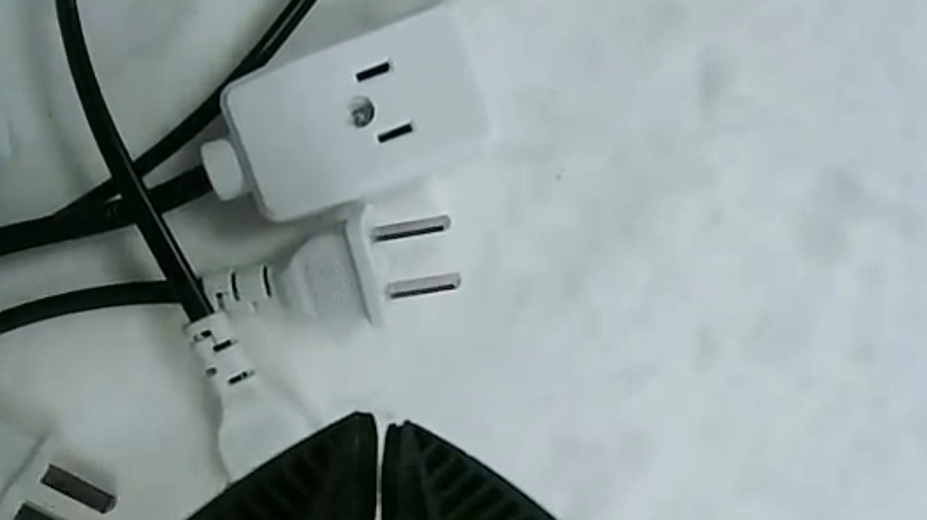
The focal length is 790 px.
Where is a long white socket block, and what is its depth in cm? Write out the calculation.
Location: (350, 129)
Edges: (209, 173), (475, 77)
Apparent size = √((475 - 209)² + (173 - 77)²) = 283 px
Real size ≈ 5.4 cm
Distance = focal length · real size / apparent size = 790 · 5.4 / 283 = 15.1 cm
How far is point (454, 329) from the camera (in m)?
0.175
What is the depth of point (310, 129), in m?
0.150
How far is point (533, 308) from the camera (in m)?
0.177
